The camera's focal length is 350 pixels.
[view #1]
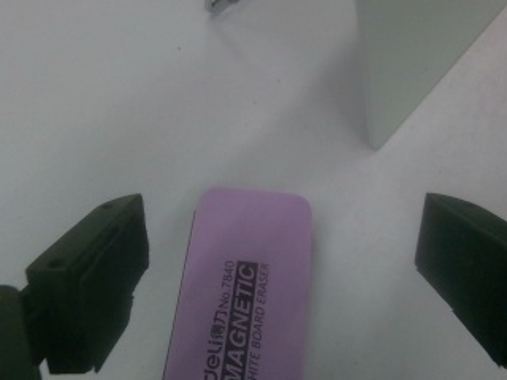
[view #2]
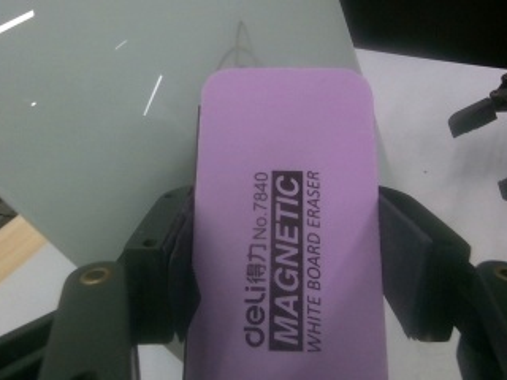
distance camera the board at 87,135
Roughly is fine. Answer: 13 cm
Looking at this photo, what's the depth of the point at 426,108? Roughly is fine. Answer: 44 cm
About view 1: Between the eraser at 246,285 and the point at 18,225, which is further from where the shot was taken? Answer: the point at 18,225
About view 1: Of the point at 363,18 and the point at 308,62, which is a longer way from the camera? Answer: the point at 308,62
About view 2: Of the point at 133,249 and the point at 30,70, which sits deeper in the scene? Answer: the point at 30,70
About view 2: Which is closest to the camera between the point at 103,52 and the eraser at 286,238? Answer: the eraser at 286,238
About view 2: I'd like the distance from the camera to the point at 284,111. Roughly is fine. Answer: 9 cm
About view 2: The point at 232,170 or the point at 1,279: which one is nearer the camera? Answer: the point at 232,170
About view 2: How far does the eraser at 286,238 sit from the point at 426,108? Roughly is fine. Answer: 43 cm
